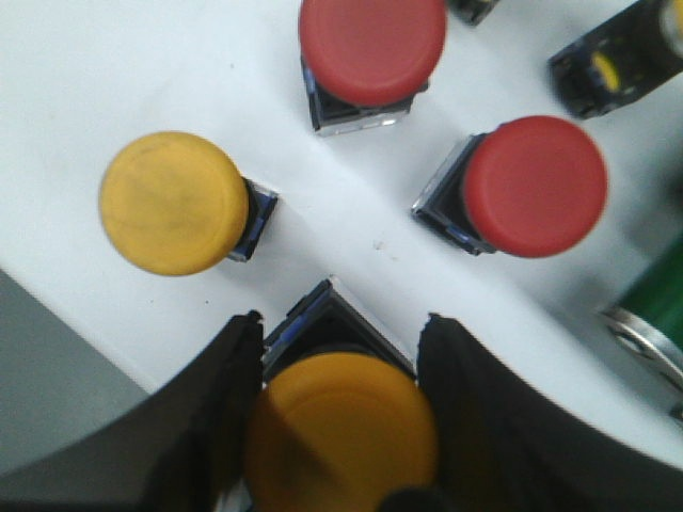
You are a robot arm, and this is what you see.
From the image, the width of the yellow button at (174,200) is estimated at 3.8 cm.
The distance between the lens and the red button at (370,50) is 13.7 cm.
The segment joining the red button at (370,50) and the yellow button at (174,200) has a length of 6.4 cm.
